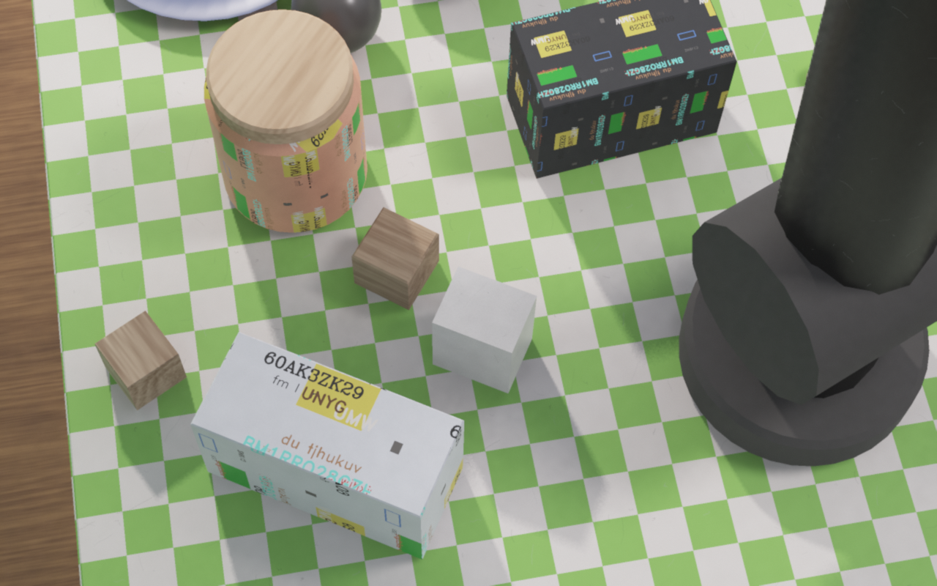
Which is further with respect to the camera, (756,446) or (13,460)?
(13,460)

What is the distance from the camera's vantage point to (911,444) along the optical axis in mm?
971

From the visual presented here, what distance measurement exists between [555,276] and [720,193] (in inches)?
4.64

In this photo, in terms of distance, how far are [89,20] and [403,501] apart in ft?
1.358

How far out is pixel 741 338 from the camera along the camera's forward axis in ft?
2.942

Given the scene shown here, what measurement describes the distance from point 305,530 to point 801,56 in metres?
0.440

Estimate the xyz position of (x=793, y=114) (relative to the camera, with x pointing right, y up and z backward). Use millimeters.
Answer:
(205, 112, -1066)

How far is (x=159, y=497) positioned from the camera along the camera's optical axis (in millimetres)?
951

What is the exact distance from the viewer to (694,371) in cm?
95.5

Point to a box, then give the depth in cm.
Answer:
(616, 80), 97.8 cm

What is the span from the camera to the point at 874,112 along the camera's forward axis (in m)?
0.705

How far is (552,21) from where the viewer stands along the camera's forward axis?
995 mm

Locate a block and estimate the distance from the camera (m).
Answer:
(395, 258), 0.976 m

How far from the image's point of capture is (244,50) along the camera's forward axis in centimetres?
94.1

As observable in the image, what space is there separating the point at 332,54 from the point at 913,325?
1.137ft

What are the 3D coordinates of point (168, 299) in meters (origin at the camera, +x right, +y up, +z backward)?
(-0.179, -0.004, -1.004)

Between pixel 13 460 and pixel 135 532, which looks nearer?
pixel 135 532

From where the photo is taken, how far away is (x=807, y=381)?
849 mm
